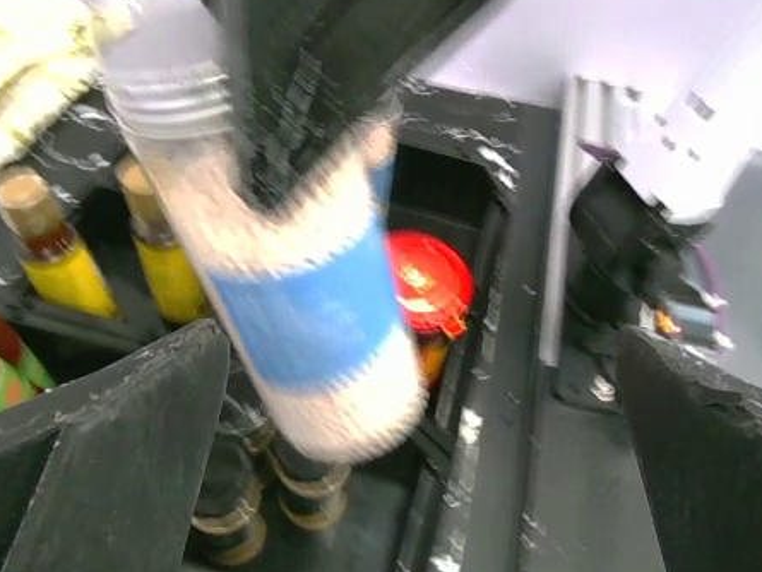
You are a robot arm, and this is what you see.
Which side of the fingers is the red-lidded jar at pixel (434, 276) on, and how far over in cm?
0.1 to the right
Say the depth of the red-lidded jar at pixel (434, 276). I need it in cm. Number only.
39.6
